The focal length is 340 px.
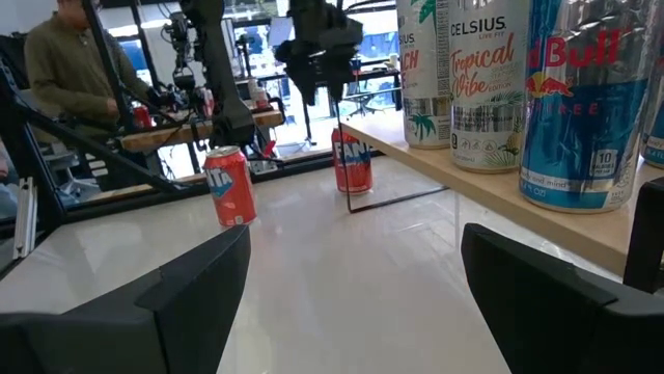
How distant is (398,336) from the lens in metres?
0.322

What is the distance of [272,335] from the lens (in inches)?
13.67

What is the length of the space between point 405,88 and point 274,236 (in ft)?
1.062

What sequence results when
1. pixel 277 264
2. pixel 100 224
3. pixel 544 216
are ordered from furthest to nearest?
pixel 100 224
pixel 277 264
pixel 544 216

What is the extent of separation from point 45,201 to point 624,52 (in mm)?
952

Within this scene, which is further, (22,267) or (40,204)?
(40,204)

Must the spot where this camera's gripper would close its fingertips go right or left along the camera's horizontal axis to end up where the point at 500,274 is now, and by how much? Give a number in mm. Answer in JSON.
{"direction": "right", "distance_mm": 33}

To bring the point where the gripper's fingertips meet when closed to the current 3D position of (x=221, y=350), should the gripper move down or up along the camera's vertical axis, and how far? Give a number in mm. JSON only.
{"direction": "down", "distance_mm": 24}

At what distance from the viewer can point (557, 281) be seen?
0.068 m

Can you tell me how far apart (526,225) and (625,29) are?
10.4 cm

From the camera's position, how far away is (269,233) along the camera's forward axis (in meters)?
0.556

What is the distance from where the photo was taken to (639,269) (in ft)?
0.452

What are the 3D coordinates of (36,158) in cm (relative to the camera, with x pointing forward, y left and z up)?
(70.6, 61.8, 5.9)

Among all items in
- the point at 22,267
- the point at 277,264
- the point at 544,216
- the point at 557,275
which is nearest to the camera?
the point at 557,275

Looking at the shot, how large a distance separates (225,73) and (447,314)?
56.4 cm

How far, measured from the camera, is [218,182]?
542 mm

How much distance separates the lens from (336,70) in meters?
0.489

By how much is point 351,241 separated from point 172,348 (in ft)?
1.430

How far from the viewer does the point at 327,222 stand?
56.1 cm

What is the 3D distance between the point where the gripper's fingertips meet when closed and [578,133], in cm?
12.7

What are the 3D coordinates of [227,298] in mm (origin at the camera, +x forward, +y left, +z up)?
(89, 27, -29)

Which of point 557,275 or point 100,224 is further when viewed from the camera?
point 100,224

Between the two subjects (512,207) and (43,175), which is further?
(43,175)

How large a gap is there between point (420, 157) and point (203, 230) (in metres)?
0.452

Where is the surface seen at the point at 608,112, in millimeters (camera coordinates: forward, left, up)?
(151, -125, 33)

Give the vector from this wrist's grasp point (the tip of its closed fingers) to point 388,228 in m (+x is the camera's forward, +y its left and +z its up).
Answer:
(0.403, -0.077, -0.044)

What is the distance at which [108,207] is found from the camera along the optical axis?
2.547ft
